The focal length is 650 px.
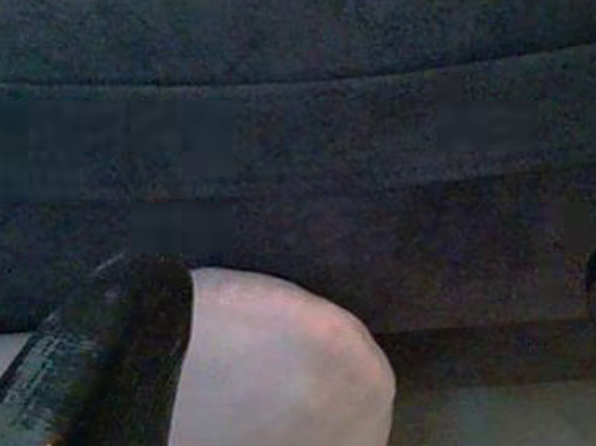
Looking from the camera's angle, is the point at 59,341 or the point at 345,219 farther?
the point at 345,219

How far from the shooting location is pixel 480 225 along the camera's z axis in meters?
0.216

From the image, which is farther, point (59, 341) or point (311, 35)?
point (311, 35)

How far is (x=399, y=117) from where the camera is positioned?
0.646 feet

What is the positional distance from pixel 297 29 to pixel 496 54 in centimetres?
5.9

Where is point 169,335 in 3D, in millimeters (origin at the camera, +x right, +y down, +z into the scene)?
(-17, 15, 84)

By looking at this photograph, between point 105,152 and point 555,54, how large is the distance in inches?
5.55

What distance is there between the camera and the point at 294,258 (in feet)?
0.752

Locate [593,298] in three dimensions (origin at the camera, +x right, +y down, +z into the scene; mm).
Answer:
(47, 12, 98)

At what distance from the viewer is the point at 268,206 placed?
0.709 ft

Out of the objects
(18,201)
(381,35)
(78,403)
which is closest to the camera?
(78,403)

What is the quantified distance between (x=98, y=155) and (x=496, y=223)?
13.3 centimetres

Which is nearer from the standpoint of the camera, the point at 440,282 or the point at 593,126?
the point at 593,126

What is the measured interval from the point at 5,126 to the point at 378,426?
162mm

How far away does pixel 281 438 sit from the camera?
218 mm

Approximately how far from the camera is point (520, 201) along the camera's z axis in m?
0.209

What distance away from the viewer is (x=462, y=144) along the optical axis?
0.654 ft

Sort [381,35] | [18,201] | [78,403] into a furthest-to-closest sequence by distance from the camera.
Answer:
[18,201] → [381,35] → [78,403]

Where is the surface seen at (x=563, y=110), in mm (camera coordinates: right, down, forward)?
(80, -34, 193)

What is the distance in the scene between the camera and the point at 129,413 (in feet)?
0.229

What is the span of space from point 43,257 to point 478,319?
0.542 ft

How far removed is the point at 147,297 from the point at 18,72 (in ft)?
0.493

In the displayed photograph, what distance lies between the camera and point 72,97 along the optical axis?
0.204 meters
